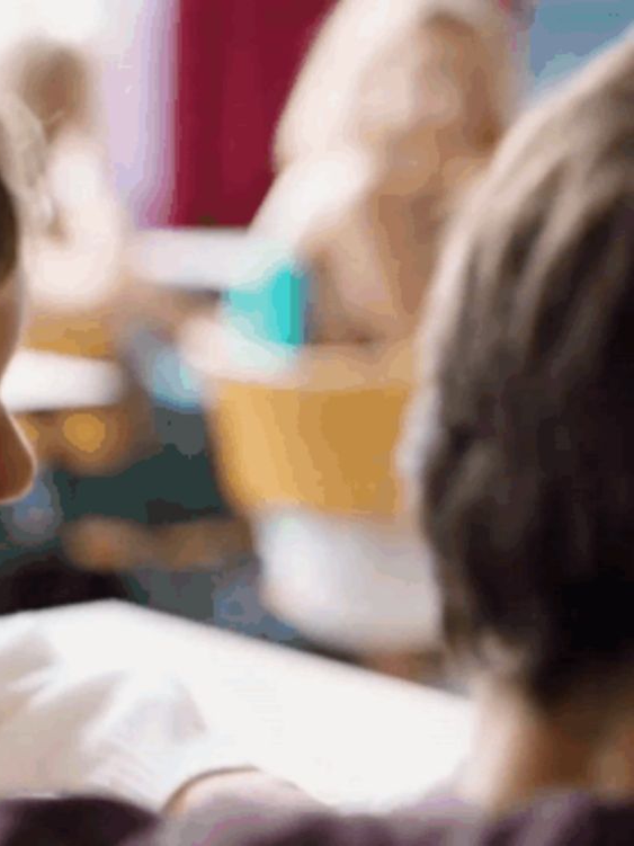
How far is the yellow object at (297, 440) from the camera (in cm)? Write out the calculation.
Opposite edges: (211, 437), (398, 437)
True size ≈ 17.2 cm
Size in pixels = 398 - 211 = 187 px
Focal length ≈ 3540 px
Distance = focal length * true size / size in pixels = 3540 * 17.2 / 187 = 325.6 cm
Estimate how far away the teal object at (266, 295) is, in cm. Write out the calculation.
Opposite edges: (272, 252), (272, 346)
True size ≈ 8.7 cm
Size in pixels = 346 - 252 = 94 px
Distance = focal length * true size / size in pixels = 3540 * 8.7 / 94 = 327.6 cm
